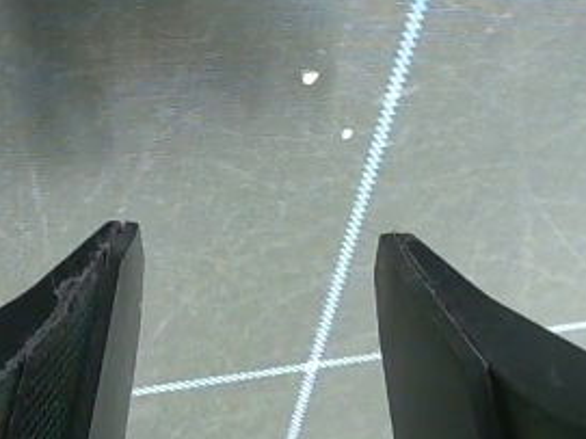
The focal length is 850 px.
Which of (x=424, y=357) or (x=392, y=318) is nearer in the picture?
(x=424, y=357)

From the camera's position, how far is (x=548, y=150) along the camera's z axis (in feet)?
0.66

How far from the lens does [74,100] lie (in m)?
0.15

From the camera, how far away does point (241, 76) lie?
0.16m

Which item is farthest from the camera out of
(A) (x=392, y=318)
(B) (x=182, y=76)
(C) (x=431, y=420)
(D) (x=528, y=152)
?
(D) (x=528, y=152)

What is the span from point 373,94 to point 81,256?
73mm

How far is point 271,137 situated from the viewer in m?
0.17

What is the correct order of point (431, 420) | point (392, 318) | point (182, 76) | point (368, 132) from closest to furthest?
1. point (431, 420)
2. point (392, 318)
3. point (182, 76)
4. point (368, 132)

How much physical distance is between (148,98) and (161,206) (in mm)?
27

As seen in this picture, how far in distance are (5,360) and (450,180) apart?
0.427 feet

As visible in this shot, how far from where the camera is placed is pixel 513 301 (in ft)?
0.78

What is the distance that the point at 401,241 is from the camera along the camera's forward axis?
5.33 inches

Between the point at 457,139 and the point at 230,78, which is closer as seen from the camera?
the point at 230,78

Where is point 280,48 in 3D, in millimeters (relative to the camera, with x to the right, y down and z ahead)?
(-2, -32, 158)

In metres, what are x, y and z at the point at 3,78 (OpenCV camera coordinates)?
(-0.050, -0.024, 0.144)

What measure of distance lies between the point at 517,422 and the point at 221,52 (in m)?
0.10

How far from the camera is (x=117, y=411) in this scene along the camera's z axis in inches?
5.07

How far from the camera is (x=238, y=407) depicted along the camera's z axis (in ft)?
0.75

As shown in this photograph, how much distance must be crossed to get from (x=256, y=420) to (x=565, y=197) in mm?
100

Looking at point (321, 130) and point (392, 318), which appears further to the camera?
point (321, 130)

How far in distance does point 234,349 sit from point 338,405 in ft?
0.15

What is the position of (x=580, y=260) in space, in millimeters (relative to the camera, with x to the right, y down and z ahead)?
(79, 11, 235)

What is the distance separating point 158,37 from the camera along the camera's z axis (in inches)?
5.83
